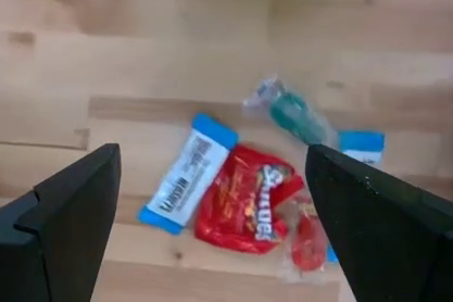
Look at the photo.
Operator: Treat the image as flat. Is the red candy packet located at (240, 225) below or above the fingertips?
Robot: below
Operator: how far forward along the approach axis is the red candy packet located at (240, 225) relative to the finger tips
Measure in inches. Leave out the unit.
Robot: 4.5
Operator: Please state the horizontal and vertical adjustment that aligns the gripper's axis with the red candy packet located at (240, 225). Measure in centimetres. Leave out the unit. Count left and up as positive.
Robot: [-2.7, -11.8]
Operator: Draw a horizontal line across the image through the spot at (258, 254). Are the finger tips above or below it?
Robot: above
